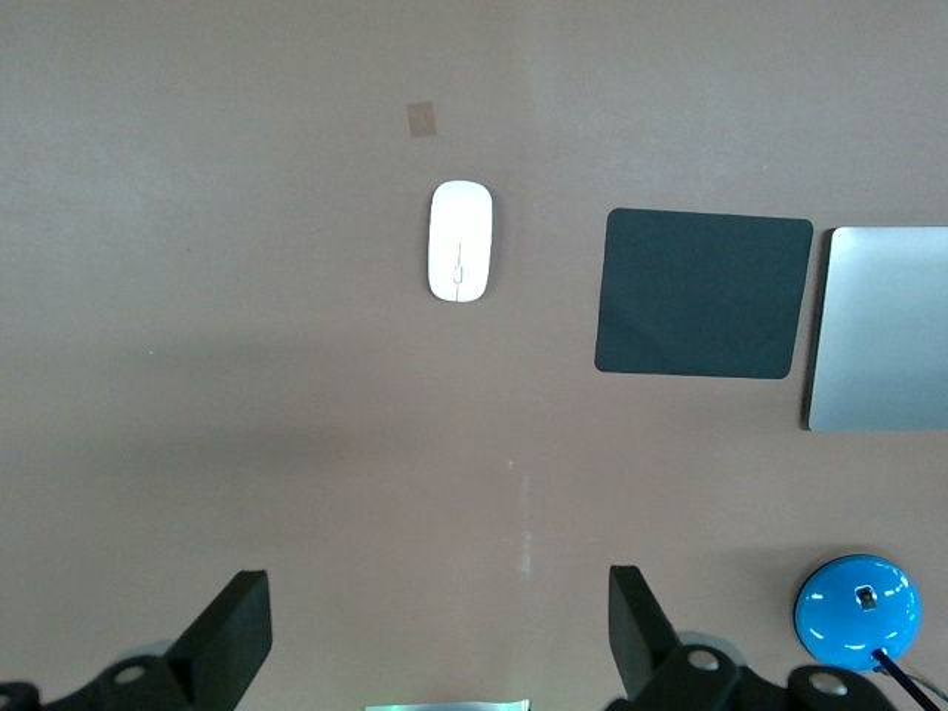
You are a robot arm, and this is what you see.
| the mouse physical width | 5.7cm. |
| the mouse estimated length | 11.2cm. |
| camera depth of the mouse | 53.4cm. |
